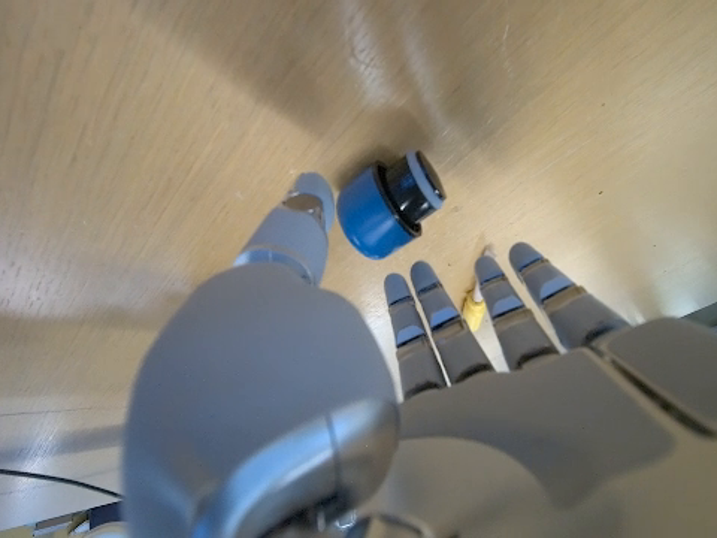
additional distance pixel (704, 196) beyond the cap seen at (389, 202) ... 6.2 in
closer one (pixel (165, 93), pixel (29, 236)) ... pixel (165, 93)
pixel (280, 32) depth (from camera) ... 5.1 in
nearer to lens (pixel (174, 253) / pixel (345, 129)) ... pixel (345, 129)
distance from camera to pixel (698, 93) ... 8.0 in
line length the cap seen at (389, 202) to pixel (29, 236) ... 6.9 in
